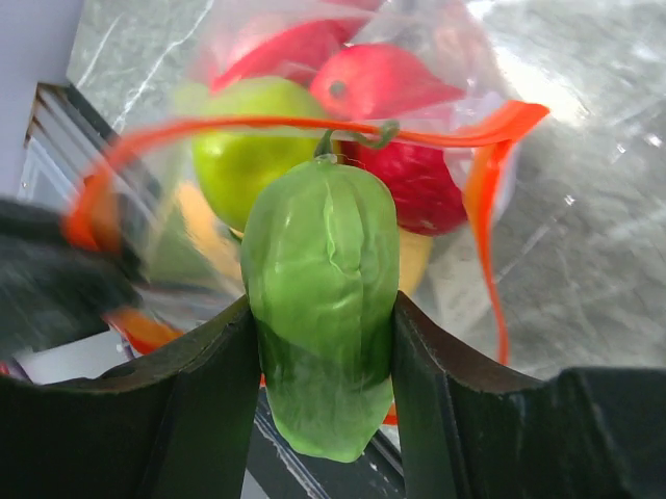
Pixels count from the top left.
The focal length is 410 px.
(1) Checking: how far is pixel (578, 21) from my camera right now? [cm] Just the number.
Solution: 21.5
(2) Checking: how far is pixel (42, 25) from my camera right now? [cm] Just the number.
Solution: 45.1
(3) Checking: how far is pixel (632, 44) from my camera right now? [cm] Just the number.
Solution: 20.4
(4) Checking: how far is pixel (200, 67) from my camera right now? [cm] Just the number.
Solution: 36.1
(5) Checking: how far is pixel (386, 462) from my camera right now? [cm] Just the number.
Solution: 31.1
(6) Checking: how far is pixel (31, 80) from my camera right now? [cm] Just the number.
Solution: 48.4
